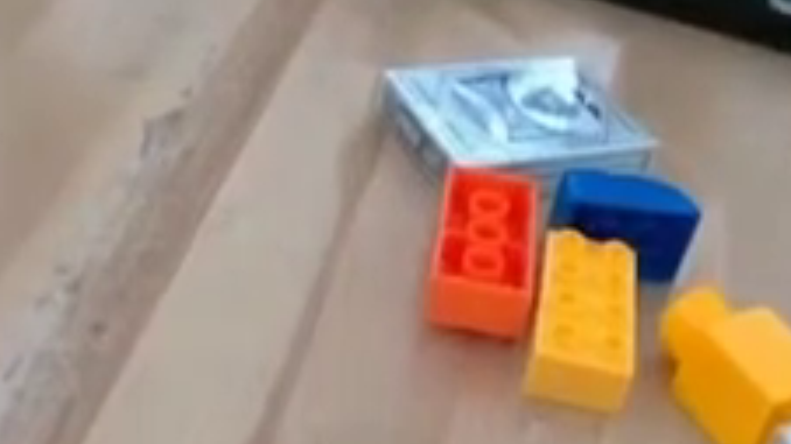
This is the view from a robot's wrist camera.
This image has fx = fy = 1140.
1. open gripper how much for the red two-stud plastic brick seen at (491, 204)?
~3.2 cm
2. What depth does the camera see the red two-stud plastic brick seen at (491, 204) at?
~39.0 cm
